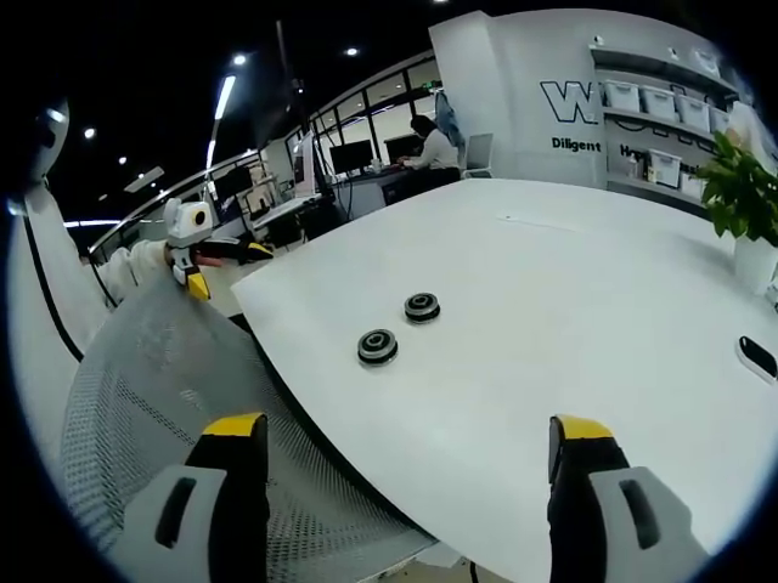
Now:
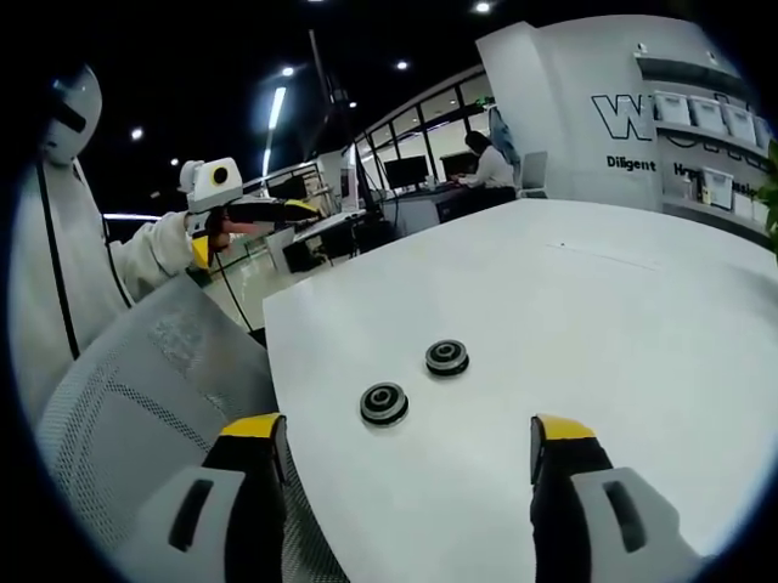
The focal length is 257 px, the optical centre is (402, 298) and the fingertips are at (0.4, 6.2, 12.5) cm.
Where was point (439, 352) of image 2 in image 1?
[415, 302]
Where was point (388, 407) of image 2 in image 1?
[381, 348]
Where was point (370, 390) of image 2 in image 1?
[365, 335]
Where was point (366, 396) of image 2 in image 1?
[362, 340]
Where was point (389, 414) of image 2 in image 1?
[383, 354]
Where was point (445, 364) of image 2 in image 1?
[421, 311]
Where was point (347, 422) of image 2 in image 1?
[345, 367]
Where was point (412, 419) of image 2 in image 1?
[402, 358]
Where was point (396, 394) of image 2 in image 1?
[388, 337]
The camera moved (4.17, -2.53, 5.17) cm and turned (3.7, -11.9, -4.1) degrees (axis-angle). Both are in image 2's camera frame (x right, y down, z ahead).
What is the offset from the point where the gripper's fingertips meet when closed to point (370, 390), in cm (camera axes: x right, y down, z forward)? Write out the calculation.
In image 1: (365, 335)
Lens distortion: small
Corrected for the turn = (365, 335) rotated by (-3.7, 11.9, 4.1) degrees = (415, 351)
Shift in x = 415 - 370 = 45 px
Pixels from centre = 415 - 402 = 13 px
Depth = (focal length * move right - pixels from centre * move ahead) / shift = (257 * 4.17 - 13 * 5.17) / 45 = (1071.69 - 67.21) / 45 = 1004.48 / 45 = 22.3 cm
Right of the camera: about -2.9 cm
Down from the camera: about 8.4 cm
From the fingertips = (right, down, depth) - fingertips = (-2.9, 8.4, 22.3) - (0.4, 6.2, 12.5) = (-3.3, 2.2, 9.8) cm
If I closed now, would that point be between the fingertips? no
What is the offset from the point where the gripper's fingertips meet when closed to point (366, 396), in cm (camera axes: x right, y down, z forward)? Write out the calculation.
In image 1: (362, 340)
Lens distortion: small
Corrected for the turn = (362, 340) rotated by (-3.7, 11.9, 4.1) degrees = (412, 356)
Shift in x = 412 - 366 = 46 px
Pixels from centre = 412 - 402 = 10 px
Depth = (focal length * move right - pixels from centre * move ahead) / shift = (257 * 4.17 - 10 * 5.17) / 46 = (1071.69 - 51.7) / 46 = 1019.99 / 46 = 22.2 cm
Right of the camera: about -3.3 cm
Down from the camera: about 9.0 cm
From the fingertips = (right, down, depth) - fingertips = (-3.3, 9.0, 22.2) - (0.4, 6.2, 12.5) = (-3.7, 2.8, 9.7) cm
If I closed now, would that point be between the fingertips? no
